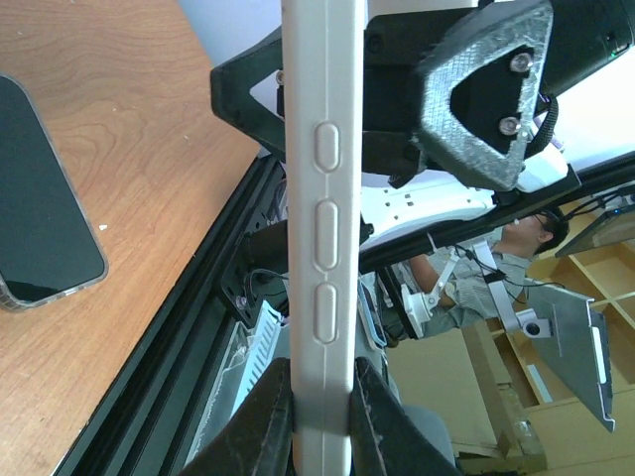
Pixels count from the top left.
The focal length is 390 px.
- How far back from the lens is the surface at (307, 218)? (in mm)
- The surface at (307, 218) has a depth from the camera of 62 mm.
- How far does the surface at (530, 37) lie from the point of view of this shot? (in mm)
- The surface at (530, 37) is at a depth of 127 mm.
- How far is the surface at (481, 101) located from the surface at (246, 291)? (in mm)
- The straight-line distance between the surface at (481, 101) and the surface at (246, 291) is 352 mm.
